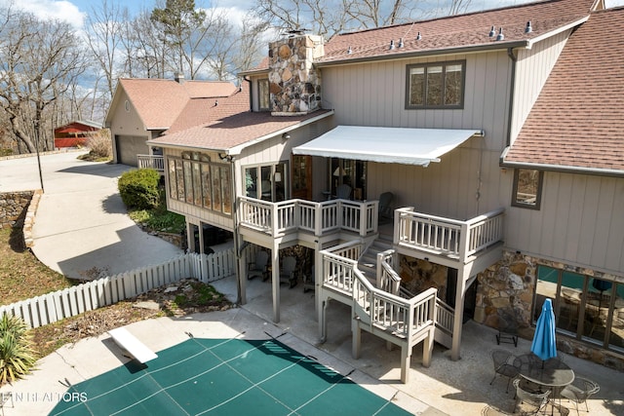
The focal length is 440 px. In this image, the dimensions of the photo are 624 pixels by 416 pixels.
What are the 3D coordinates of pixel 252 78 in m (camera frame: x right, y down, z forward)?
(-2.52, -5.44, 18.33)

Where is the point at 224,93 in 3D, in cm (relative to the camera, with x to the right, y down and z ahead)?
(-705, -929, 3528)

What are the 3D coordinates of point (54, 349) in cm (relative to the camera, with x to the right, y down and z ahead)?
(-690, 378, 1169)

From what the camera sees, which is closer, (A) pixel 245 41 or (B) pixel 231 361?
(B) pixel 231 361

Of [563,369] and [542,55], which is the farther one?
[542,55]

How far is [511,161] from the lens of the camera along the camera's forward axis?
35.6 feet

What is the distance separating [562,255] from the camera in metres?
10.8

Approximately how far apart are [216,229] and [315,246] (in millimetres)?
7356

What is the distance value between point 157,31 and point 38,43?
11978 mm

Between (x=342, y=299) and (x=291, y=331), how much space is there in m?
2.23

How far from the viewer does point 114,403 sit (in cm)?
948

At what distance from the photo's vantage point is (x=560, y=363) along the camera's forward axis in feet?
30.5

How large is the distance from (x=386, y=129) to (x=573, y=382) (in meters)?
8.17

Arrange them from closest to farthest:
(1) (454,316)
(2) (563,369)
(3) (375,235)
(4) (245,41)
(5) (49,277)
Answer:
(2) (563,369), (1) (454,316), (3) (375,235), (5) (49,277), (4) (245,41)

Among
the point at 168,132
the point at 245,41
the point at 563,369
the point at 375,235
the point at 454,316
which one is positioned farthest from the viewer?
the point at 245,41

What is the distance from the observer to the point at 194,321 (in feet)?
43.2

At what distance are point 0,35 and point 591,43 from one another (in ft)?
163

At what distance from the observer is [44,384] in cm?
1023

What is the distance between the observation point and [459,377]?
10164 mm

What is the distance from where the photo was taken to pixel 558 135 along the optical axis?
36.0 feet

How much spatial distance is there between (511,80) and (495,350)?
271 inches

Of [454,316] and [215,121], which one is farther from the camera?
[215,121]

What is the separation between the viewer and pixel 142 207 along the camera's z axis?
22.7 meters
